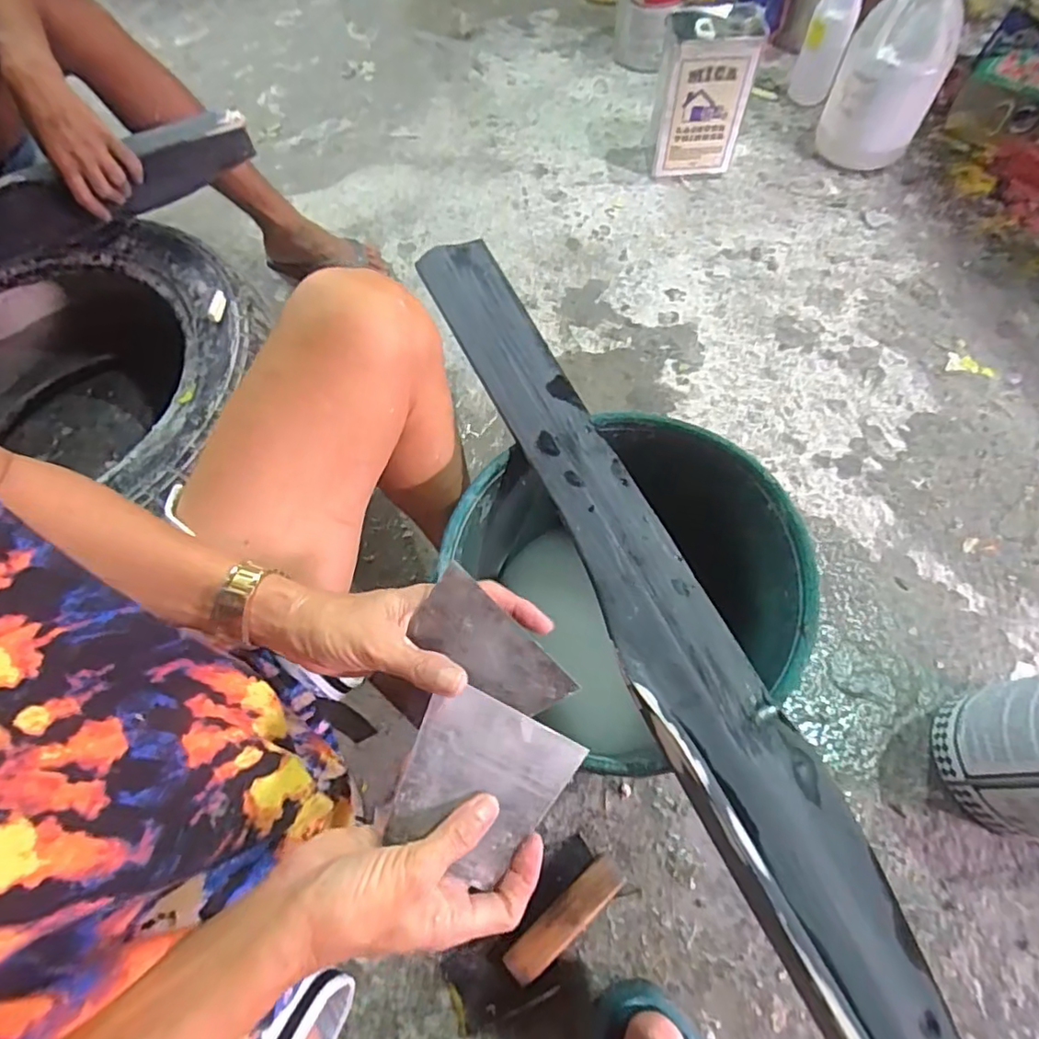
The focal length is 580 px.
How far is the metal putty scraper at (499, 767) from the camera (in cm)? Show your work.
Endpoints: (533, 719), (449, 874)
True size ≈ 10.5 cm
Size in pixels = √((533 - 449)² + (874 - 719)²) = 176 px
Depth = focal length × true size / size in pixels = 580 × 10.5 / 176 = 34.6 cm
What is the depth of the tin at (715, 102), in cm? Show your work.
Endpoints: (720, 8), (692, 176)
True size ≈ 31.4 cm
Size in pixels = √((720 - 692)² + (176 - 8)²) = 170 px
Depth = focal length × true size / size in pixels = 580 × 31.4 / 170 = 107.1 cm
